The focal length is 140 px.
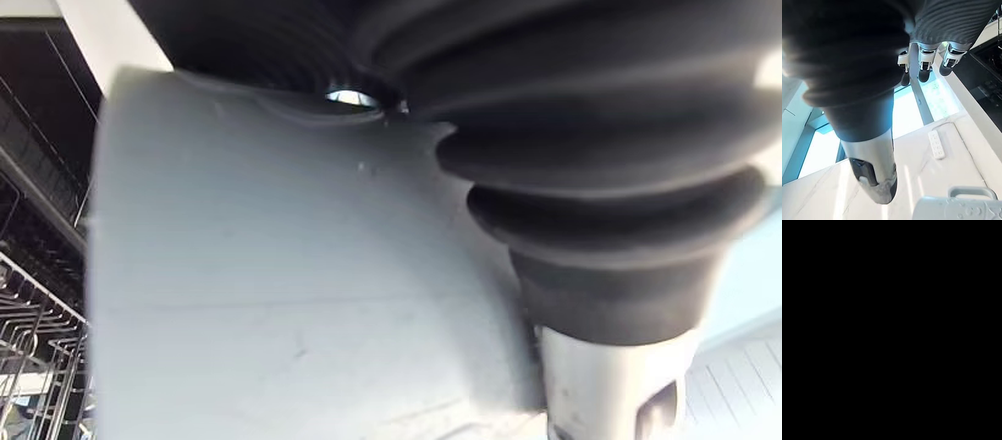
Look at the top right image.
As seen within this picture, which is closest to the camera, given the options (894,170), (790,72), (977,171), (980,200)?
(790,72)

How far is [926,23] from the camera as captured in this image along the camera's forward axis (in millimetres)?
88

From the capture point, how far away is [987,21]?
84 mm

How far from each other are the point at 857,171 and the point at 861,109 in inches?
1.42

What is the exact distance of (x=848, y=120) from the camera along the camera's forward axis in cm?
6.3

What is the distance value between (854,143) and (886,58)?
43 mm

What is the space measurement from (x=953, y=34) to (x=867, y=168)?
102 mm

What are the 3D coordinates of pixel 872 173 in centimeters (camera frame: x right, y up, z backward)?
(-1.0, -3.4, -7.2)

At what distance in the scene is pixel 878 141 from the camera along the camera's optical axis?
0.223 feet

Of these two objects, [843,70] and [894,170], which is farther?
[894,170]

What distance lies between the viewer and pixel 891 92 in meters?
0.067

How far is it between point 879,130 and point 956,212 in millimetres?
130

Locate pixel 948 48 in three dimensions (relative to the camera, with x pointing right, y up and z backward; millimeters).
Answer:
(57, 62, -141)

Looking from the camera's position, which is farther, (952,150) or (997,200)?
(952,150)

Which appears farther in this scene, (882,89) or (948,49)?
(948,49)

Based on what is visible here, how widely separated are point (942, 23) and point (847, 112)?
0.078 metres

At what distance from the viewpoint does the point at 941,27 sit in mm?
90

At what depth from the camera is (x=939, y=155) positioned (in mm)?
686

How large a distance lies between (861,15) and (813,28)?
0.68 inches

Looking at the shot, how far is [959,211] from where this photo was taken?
127 millimetres

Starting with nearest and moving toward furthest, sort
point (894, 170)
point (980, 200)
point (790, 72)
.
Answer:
1. point (790, 72)
2. point (894, 170)
3. point (980, 200)

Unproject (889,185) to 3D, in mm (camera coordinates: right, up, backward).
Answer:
(-1, -44, -79)

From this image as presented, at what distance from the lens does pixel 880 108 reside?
0.212ft
